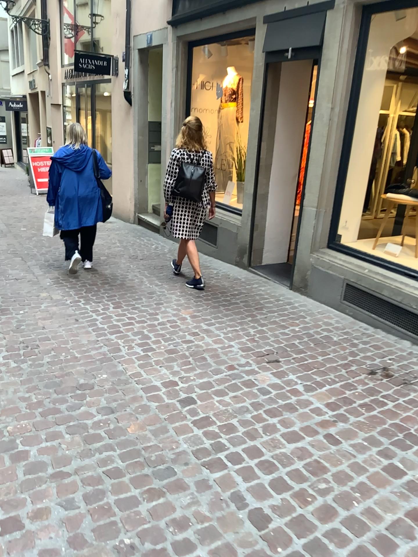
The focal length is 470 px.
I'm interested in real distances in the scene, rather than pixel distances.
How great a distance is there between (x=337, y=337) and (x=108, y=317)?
1.82m

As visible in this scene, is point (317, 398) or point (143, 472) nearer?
point (143, 472)

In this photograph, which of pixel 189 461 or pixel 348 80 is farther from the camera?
pixel 348 80

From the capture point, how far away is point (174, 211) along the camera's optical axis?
4.47 meters

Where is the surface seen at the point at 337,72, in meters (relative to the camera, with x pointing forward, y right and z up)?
(3.86, 1.07, 1.66)

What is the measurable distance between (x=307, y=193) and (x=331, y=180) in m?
0.25

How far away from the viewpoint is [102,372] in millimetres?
2922

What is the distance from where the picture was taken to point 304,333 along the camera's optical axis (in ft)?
11.8

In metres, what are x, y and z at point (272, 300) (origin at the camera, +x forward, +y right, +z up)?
(4.29, 0.59, -0.26)

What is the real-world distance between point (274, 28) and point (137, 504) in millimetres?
4154

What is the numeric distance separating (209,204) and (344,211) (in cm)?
128

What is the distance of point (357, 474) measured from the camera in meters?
2.06

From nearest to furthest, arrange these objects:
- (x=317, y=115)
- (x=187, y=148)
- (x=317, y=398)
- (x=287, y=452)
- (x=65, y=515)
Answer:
(x=65, y=515)
(x=287, y=452)
(x=317, y=398)
(x=317, y=115)
(x=187, y=148)

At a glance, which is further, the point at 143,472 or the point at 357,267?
the point at 357,267

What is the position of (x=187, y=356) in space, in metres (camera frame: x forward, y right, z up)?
(3.17, -0.14, -0.58)

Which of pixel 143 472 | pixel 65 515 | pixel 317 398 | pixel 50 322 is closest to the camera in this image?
pixel 65 515

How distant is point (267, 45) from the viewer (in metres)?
4.44

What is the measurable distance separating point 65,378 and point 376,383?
1.89 m

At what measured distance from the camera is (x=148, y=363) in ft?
10.0

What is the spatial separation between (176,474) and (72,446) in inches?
20.9

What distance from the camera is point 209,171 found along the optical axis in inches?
174

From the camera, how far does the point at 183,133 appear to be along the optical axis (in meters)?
4.37

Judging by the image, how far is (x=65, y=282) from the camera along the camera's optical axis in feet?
15.3
